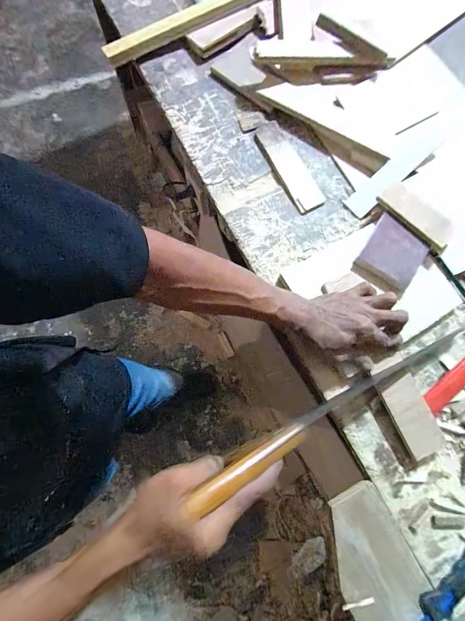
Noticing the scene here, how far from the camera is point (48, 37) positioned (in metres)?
1.867

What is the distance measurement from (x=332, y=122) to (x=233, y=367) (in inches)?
37.18

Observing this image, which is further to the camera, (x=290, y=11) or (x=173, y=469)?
(x=290, y=11)

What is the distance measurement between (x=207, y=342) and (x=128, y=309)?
15.27 inches

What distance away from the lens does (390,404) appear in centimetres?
38.5

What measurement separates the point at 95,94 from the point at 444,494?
2171mm

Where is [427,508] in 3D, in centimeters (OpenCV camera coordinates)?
(25.0, 25.3, 37.6)

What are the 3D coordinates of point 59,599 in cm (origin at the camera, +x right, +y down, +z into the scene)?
(-13.9, 23.3, 23.6)

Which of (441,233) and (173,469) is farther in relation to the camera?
(441,233)

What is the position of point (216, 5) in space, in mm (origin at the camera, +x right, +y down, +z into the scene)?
(-30, -562, 542)

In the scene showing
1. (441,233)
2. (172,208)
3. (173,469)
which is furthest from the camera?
(172,208)

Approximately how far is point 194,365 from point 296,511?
0.670 m

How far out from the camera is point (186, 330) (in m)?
1.289

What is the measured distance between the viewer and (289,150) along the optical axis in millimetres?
487

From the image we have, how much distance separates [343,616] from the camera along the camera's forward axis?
1.041 meters

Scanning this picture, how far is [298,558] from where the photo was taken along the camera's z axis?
1081mm

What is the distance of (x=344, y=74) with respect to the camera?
513mm

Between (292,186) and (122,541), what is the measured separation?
1.633ft

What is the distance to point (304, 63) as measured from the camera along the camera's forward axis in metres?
0.495

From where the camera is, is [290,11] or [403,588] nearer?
[403,588]

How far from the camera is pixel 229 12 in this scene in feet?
1.822

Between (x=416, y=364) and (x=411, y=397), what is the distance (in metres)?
0.058

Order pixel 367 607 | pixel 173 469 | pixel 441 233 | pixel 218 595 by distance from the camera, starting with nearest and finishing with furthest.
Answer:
pixel 173 469 < pixel 367 607 < pixel 441 233 < pixel 218 595
